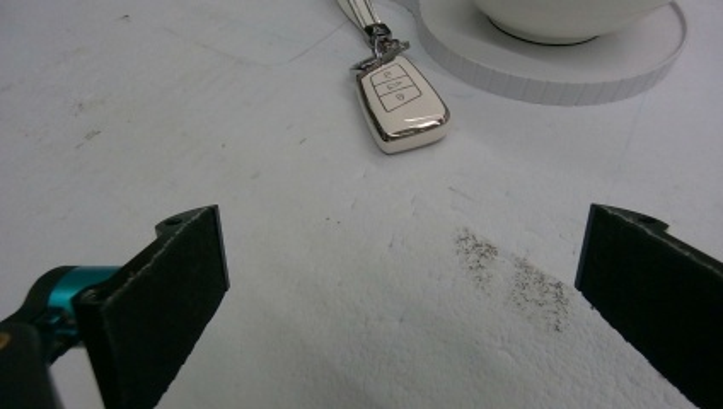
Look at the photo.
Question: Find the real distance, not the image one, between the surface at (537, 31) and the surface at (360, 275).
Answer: 173 millimeters.

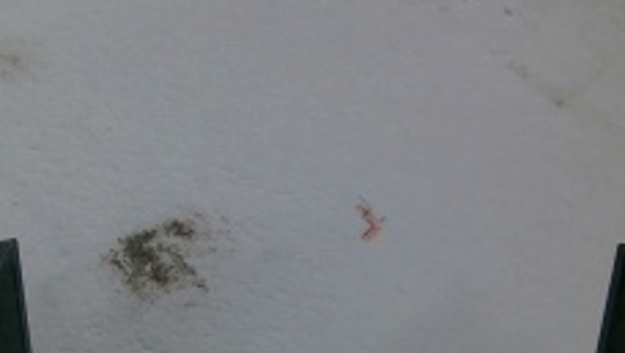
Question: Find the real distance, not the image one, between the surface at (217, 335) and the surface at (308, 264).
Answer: 30 millimeters.

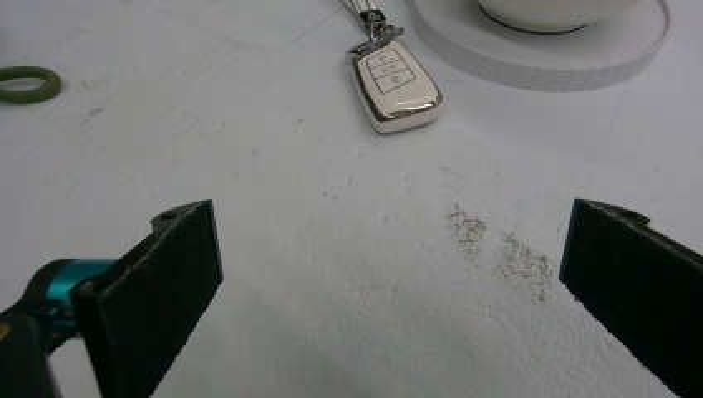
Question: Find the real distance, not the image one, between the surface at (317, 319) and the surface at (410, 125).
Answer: 110 millimeters.

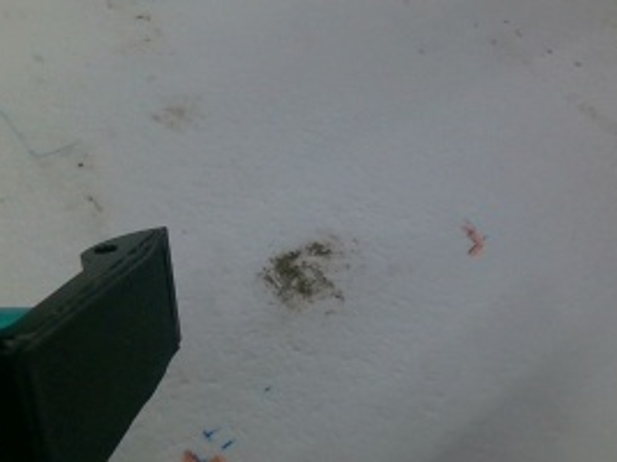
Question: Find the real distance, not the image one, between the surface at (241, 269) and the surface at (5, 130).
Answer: 88 millimeters.

